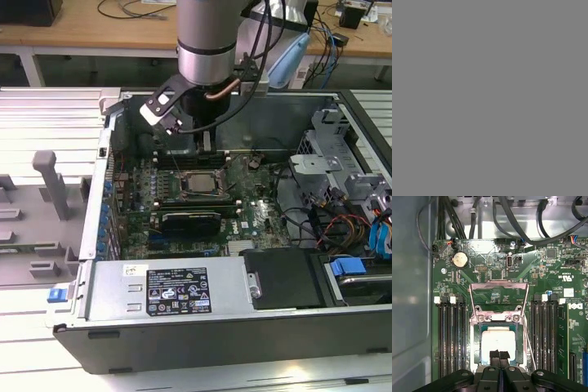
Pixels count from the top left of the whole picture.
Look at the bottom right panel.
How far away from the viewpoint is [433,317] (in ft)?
0.722

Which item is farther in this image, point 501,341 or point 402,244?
point 501,341

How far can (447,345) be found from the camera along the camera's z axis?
8.55 inches

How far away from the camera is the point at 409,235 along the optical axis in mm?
169

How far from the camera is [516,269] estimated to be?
22.0cm

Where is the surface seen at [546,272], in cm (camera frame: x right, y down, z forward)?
(7.6, -3.0, 21.8)

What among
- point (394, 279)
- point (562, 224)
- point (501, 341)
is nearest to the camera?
point (394, 279)

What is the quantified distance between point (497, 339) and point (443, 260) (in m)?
0.130

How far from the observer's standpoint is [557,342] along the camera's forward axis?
208 mm

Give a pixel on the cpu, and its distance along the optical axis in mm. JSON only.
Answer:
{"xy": [498, 342], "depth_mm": 208}

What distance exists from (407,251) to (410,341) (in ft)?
0.311

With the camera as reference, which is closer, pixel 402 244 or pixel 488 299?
pixel 402 244

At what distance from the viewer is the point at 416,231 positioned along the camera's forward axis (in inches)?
7.27

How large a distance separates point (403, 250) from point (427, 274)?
0.196ft

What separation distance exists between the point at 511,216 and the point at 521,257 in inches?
2.31

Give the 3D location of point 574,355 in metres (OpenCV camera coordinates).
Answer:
(0.108, 0.079, 0.202)

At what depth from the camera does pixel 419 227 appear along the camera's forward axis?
0.184 meters

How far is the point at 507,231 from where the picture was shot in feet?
0.775
